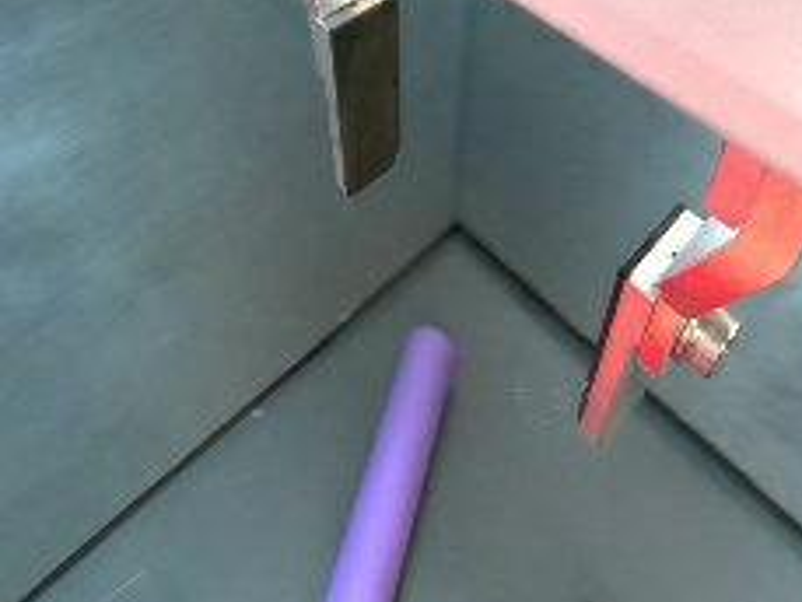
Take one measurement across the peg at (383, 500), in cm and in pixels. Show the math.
Real span ≈ 3.2 cm
Endpoints: (357, 493), (418, 509)
Apparent span = sqrt((418 - 357)^2 + (509 - 493)^2) = 63 px
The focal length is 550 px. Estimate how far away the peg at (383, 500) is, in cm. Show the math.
Depth = focal length * real span / apparent span = 550 * 3.2 / 63 = 27.9 cm
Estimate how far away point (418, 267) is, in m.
0.401
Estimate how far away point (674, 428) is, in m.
0.337
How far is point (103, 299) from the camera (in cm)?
29.7
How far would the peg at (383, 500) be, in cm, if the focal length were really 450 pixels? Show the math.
Depth = focal length * real span / apparent span = 450 * 3.2 / 63 = 22.9 cm
